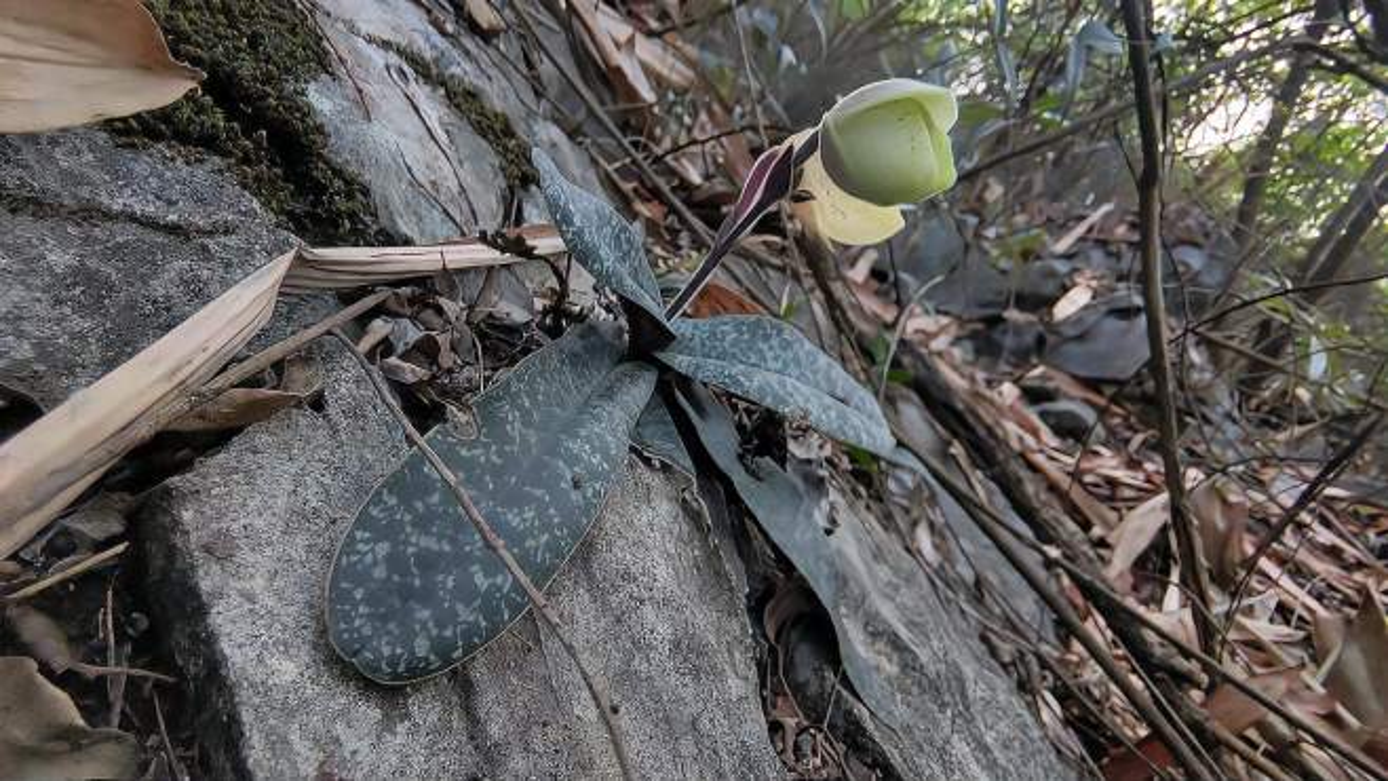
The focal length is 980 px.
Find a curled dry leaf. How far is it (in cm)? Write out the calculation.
Position in the image: (256, 399)
Opposite edges: (169, 429), (321, 374)
Apparent span = √((321 - 169)² + (429 - 374)²) = 162 px
Actual span ≈ 4.1 cm
Depth = focal length × actual span / apparent span = 980 × 4.1 / 162 = 24.8 cm
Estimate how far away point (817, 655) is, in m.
0.354
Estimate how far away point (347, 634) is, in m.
0.219
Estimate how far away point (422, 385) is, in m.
0.289
